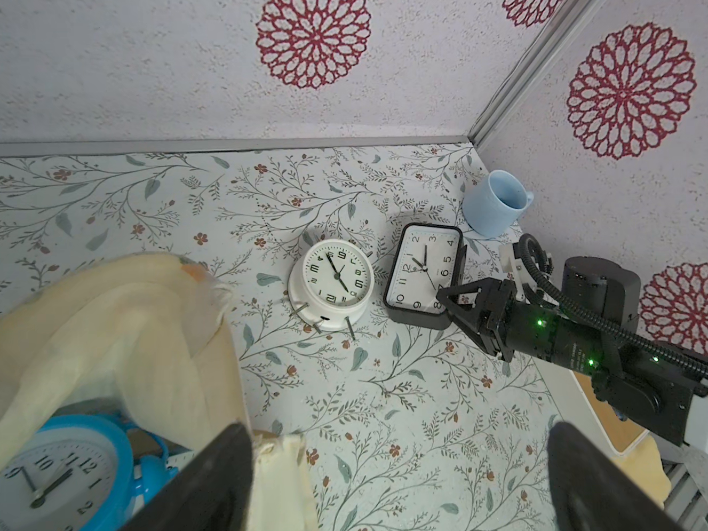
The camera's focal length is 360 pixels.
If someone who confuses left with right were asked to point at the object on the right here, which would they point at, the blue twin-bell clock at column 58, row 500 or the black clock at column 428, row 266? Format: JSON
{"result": "the blue twin-bell clock"}
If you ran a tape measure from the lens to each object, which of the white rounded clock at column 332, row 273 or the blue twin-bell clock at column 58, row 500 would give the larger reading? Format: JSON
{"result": "the white rounded clock"}
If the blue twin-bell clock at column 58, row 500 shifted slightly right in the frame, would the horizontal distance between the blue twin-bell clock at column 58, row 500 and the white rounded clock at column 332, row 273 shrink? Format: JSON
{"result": "yes"}
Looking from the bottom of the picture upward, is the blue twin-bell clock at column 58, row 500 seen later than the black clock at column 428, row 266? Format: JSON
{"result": "no"}
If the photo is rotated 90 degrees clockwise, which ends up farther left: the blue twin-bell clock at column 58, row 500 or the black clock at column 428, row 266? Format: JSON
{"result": "the blue twin-bell clock"}
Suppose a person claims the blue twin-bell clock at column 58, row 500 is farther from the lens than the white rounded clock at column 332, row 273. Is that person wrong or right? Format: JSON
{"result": "wrong"}
